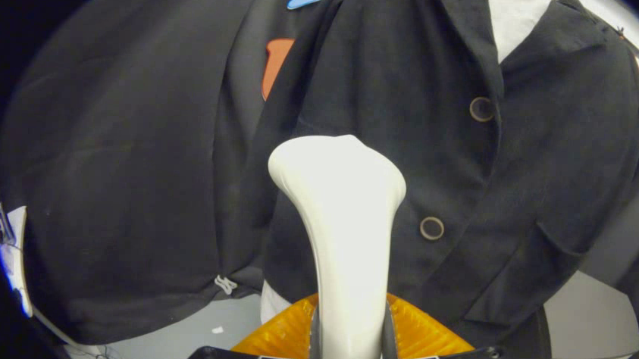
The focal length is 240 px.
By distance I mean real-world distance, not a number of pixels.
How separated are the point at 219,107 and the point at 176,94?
0.195m

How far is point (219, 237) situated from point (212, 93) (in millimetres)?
677

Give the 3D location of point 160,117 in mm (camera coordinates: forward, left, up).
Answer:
(598, 492, 225)

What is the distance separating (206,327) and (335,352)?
48.76 inches

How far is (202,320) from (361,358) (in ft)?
4.153

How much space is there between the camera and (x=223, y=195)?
0.923 meters

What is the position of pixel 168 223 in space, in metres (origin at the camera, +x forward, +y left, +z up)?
(0.767, 0.571, -0.170)

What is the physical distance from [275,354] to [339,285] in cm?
5.0

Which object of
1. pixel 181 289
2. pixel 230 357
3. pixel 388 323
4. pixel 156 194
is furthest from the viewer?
pixel 181 289

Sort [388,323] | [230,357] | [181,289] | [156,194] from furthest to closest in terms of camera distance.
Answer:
[181,289]
[156,194]
[388,323]
[230,357]

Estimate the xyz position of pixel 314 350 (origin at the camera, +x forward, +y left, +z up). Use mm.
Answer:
(75, 6, -78)

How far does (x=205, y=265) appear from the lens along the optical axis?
3.173ft

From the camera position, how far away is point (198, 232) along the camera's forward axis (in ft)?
2.883

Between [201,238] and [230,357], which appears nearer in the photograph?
[230,357]

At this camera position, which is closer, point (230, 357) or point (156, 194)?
point (230, 357)

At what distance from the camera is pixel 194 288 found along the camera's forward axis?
968 millimetres

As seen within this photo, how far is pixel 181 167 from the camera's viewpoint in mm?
730

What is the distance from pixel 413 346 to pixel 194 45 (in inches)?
34.19

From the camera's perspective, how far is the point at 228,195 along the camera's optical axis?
0.930 metres

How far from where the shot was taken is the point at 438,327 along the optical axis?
0.263ft

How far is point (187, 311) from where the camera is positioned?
3.015ft

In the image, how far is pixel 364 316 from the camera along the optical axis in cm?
9.5

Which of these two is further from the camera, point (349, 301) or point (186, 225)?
point (186, 225)
